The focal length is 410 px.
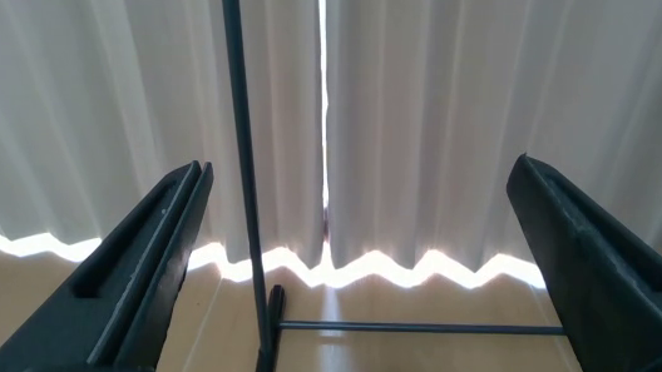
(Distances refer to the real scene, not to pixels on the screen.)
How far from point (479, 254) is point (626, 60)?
1.705ft

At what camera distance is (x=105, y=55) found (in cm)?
88.1

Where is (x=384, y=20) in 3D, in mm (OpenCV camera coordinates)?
(102, -318, 784)

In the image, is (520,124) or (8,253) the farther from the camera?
(8,253)

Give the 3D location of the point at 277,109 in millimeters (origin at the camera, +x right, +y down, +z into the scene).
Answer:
(-120, -171, 913)

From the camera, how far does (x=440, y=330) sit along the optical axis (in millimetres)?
929

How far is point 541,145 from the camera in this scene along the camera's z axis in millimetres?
885

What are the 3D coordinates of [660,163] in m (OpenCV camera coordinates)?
(0.717, -0.049, 0.881)

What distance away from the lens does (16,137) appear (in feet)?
3.272

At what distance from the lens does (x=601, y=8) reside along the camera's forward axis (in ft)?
2.410

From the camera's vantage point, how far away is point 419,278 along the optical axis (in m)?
1.059

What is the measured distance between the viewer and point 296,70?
2.795 feet

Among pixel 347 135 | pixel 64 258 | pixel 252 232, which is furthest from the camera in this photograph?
pixel 64 258

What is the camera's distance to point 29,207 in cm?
112.0

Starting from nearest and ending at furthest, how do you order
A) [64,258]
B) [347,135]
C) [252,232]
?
[252,232] → [347,135] → [64,258]

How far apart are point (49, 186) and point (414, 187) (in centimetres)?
95.4

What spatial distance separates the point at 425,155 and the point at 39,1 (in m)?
0.862

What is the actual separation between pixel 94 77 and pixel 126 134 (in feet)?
0.481

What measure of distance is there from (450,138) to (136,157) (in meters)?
0.761

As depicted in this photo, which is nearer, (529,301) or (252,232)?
(252,232)

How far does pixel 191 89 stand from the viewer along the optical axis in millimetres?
892

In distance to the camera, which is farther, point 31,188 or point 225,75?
point 31,188

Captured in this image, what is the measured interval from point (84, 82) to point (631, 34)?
1.121 metres
